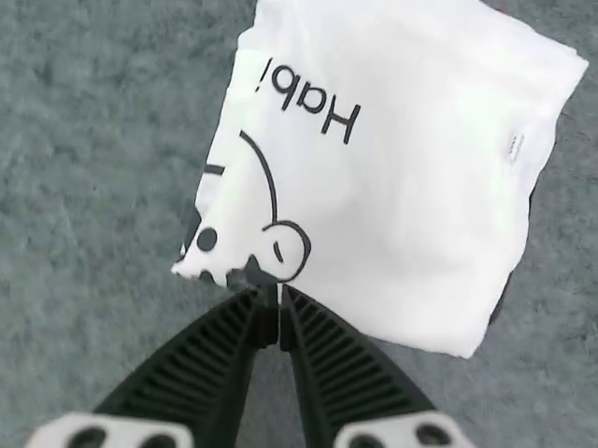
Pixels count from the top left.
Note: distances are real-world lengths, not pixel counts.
The distance of the point at column 324, row 76 from the point at column 553, row 104 is about 0.115 meters.
The point at column 150, row 49 sits 0.261 meters from the camera.
Of the point at column 258, row 322 and the point at column 299, row 44, the one farther from the camera is the point at column 299, row 44.
In camera coordinates, the white shirt located at column 392, row 168 has a depth of 0.194 meters.
